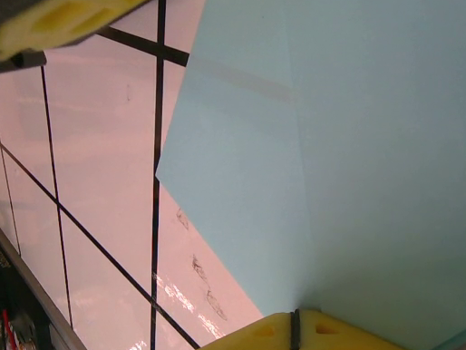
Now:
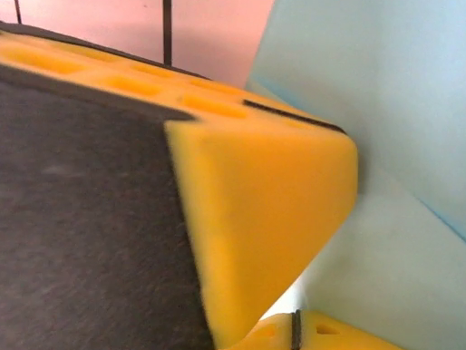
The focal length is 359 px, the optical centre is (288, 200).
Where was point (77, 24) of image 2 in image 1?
out of view
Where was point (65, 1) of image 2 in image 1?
out of view
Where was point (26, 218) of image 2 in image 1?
out of view
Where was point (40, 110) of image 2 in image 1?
out of view
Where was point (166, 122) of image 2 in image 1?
out of view
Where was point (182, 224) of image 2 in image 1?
out of view
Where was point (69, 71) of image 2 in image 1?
out of view
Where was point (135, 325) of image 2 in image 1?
out of view
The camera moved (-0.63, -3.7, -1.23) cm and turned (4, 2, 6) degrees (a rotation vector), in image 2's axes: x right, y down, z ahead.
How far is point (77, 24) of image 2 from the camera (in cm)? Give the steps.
Match in image 1: out of view, so can't triangulate
Depth by eye ≈ 12.5 cm
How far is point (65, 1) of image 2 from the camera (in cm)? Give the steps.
Match in image 1: out of view, so can't triangulate
Depth by eye ≈ 12.6 cm
